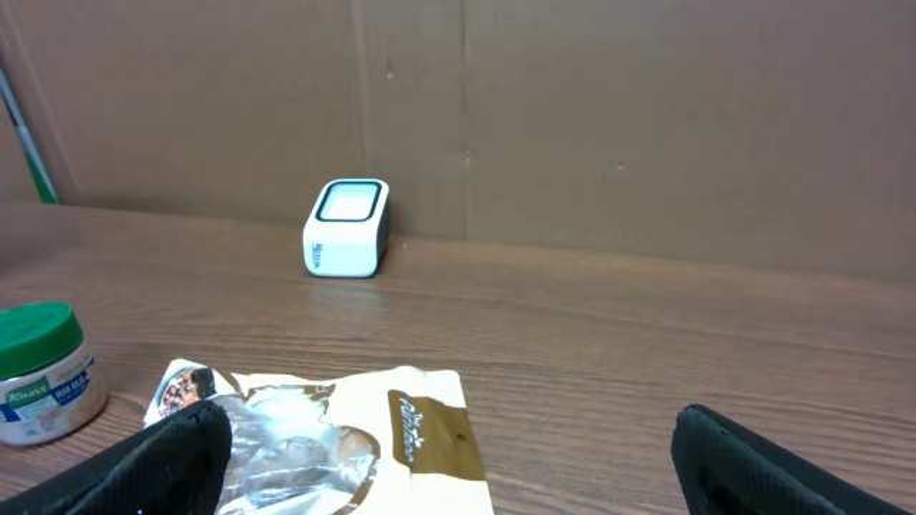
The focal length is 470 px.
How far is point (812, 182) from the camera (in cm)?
51.2
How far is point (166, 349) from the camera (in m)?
0.433
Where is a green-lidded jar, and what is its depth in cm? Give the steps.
Pixel: (52, 386)
Endpoints: (53, 302), (53, 438)
Apparent span = 438 - 302 = 136 px
Physical span ≈ 9.8 cm
Depth = focal length * physical span / apparent span = 470 * 9.8 / 136 = 33.9 cm
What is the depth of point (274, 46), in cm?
62.8
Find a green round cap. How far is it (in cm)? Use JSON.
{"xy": [39, 326], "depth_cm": 32.1}
